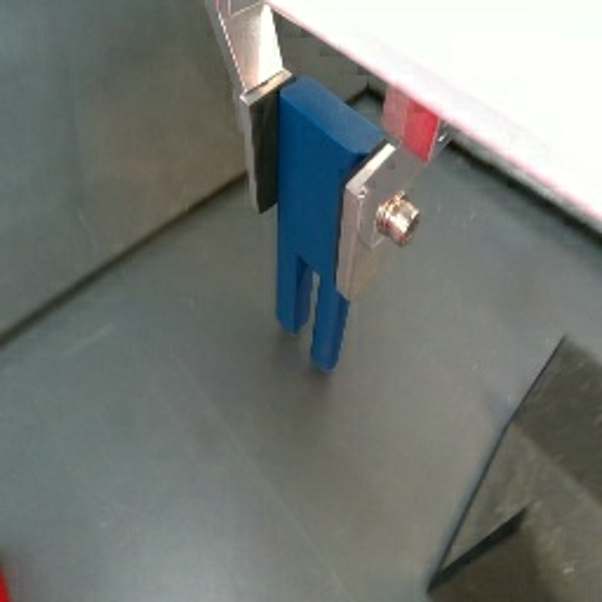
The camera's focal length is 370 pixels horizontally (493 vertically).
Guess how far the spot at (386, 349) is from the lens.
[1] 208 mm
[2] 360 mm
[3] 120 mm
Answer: [1] 208 mm
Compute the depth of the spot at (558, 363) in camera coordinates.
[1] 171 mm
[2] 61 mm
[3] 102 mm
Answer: [1] 171 mm
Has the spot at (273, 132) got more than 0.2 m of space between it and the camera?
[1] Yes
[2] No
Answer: [2] No
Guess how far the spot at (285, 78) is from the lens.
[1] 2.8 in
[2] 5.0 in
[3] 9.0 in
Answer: [2] 5.0 in
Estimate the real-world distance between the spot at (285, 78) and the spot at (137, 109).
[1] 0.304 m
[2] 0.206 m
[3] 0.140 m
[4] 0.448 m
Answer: [3] 0.140 m
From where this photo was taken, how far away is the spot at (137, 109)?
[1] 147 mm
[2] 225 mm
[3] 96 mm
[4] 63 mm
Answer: [2] 225 mm
